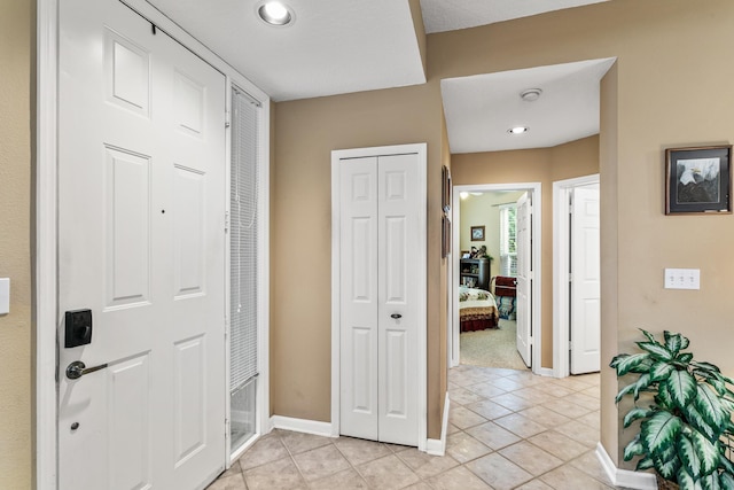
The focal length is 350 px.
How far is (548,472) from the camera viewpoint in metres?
2.18

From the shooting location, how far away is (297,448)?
8.00 feet

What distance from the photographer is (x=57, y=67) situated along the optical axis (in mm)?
1285

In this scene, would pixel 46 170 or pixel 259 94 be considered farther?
pixel 259 94

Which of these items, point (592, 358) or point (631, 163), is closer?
point (631, 163)

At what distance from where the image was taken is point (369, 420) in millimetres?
2502

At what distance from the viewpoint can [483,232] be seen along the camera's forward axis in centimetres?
843

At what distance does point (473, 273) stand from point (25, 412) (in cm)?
789

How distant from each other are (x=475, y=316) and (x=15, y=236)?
5627 millimetres

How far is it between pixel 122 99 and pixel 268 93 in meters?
1.22

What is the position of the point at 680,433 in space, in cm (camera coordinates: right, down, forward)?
(150, 90, 167)

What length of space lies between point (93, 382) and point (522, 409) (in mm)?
3083

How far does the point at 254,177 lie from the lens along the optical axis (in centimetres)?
255

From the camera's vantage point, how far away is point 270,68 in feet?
7.29

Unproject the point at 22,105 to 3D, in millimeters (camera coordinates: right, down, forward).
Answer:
(-1173, -476, 1193)

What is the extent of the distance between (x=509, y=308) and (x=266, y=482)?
232 inches

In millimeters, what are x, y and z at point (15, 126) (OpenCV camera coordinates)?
(-1175, -395, 1172)

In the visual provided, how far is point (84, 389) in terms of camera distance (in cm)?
139

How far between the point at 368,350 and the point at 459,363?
2185mm

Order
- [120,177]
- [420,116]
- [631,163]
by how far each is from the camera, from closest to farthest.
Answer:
1. [120,177]
2. [631,163]
3. [420,116]

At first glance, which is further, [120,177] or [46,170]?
[120,177]

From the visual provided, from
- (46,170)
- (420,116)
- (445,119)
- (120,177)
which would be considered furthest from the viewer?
(445,119)

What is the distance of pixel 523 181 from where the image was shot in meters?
4.00
